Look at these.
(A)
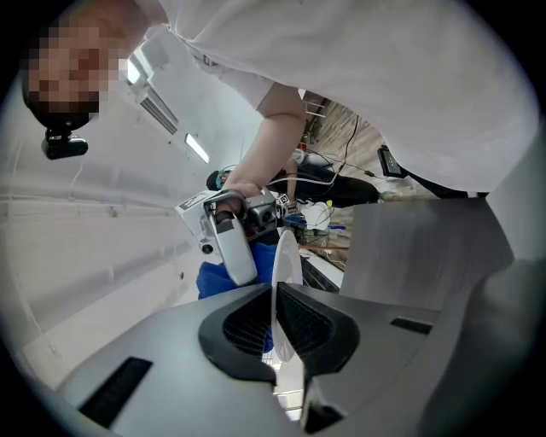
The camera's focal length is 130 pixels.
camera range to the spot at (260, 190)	23.9 cm
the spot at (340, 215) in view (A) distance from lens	211.9 cm
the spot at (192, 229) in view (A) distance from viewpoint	17.4 cm
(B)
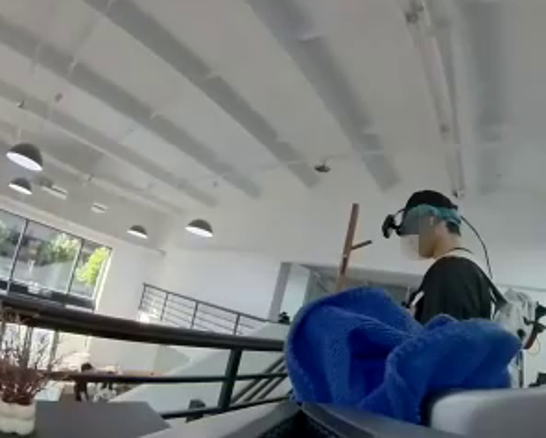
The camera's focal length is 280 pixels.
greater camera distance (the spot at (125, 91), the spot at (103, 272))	The spot at (103, 272)
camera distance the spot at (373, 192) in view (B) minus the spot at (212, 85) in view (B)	108.4 cm
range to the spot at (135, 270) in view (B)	754.7 cm
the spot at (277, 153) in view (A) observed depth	26.4 cm
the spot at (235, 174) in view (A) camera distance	24.3 cm
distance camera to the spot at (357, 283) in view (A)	61.8 cm
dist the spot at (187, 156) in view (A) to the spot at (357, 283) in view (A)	418.1 cm
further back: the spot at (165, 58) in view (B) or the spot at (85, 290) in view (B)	The spot at (85, 290) in view (B)
